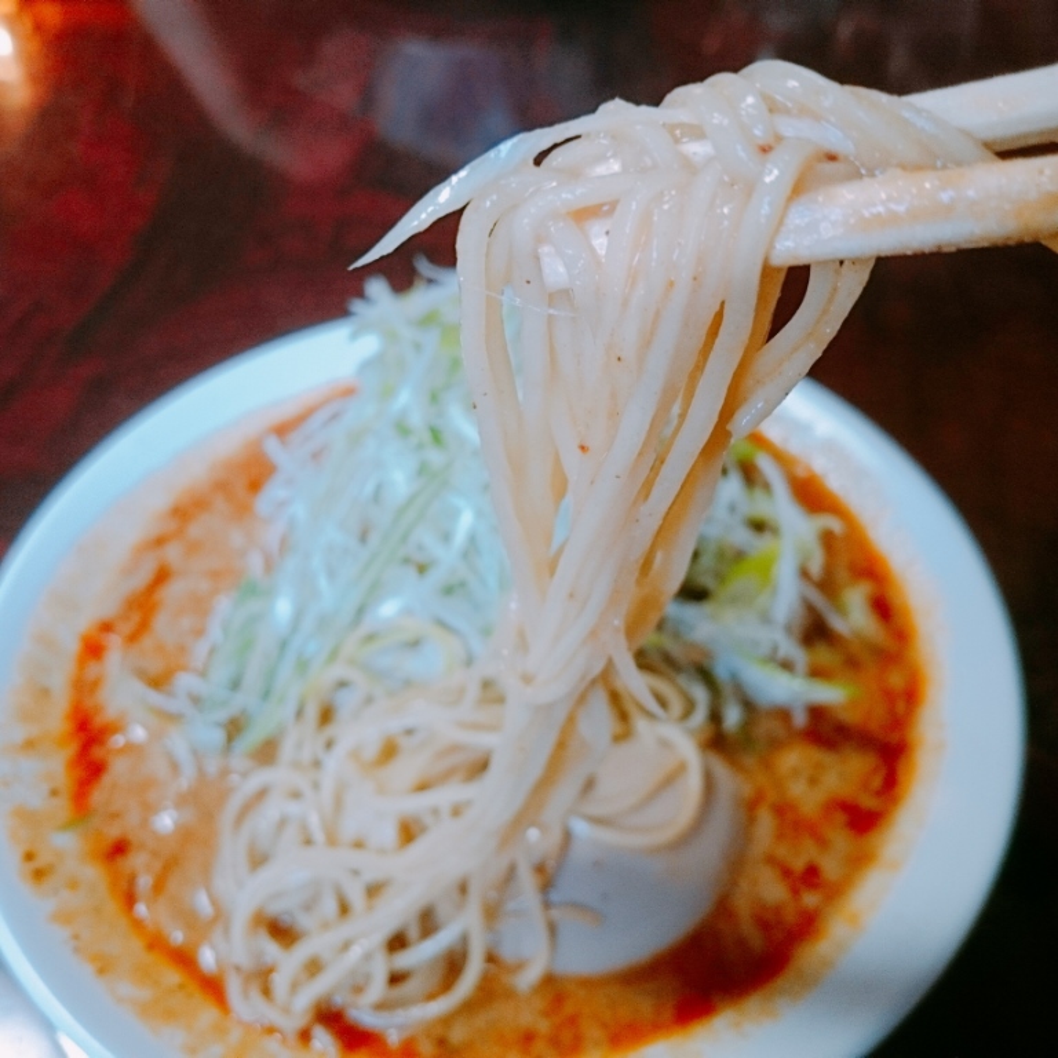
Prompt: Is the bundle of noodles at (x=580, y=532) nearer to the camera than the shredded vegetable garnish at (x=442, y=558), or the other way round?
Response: The bundle of noodles

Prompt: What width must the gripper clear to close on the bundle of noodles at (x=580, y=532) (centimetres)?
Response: 6.7 centimetres

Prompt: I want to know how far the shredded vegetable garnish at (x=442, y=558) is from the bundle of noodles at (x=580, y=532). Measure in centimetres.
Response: 10.0 centimetres

